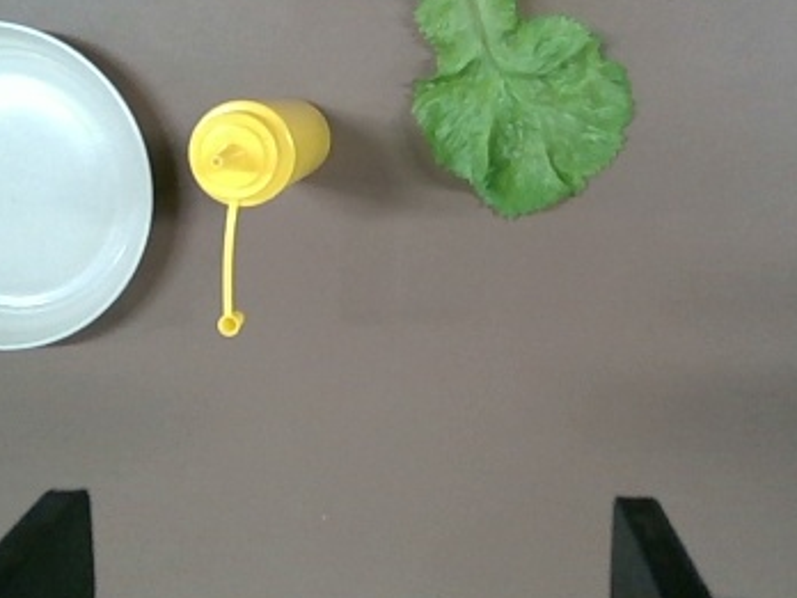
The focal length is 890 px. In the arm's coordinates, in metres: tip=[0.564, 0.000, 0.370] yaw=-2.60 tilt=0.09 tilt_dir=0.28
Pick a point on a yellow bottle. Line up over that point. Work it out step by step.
Yellow bottle: pixel (253, 150)
Going straight down, the gripper lands at: (447, 235)
Error right in the image ≈ -0.077 m
Error up in the image ≈ 0.058 m
Image right, in the arm's axes = (cos(yaw), sin(yaw)) = (cos(-2.60), sin(-2.60)) = (-0.857, -0.516)
Image up, in the arm's axes = (-sin(yaw), cos(yaw)) = (0.516, -0.857)
Move = error right · image right + error up · image up = -0.077 · (-0.857, -0.516) + 0.058 · (0.516, -0.857) = (0.096, -0.010) m
New position = tip + move = (0.564, 0.000) + (0.096, -0.010) = (0.660, -0.010) m
Distance to move = √(0.096² + (-0.010)²) = 0.097 m
Lined up before the move (within 0.02 m)? 0.097 ≥ 0.02, so no
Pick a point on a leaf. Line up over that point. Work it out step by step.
Leaf: pixel (521, 111)
Going straight down, the gripper lands at: (447, 235)
Error right in the image ≈ 0.043 m
Error up in the image ≈ 0.073 m
Image right, in the arm's axes = (cos(yaw), sin(yaw)) = (cos(-2.60), sin(-2.60)) = (-0.857, -0.516)
Image up, in the arm's axes = (-sin(yaw), cos(yaw)) = (0.516, -0.857)
Move = error right · image right + error up · image up = 0.043 · (-0.857, -0.516) + 0.073 · (0.516, -0.857) = (0.001, -0.085) m
New position = tip + move = (0.564, 0.000) + (0.001, -0.085) = (0.565, -0.085) m
Distance to move = √(0.001² + (-0.085)²) = 0.085 m
Lined up before the move (within 0.02 m)? 0.085 ≥ 0.02, so no
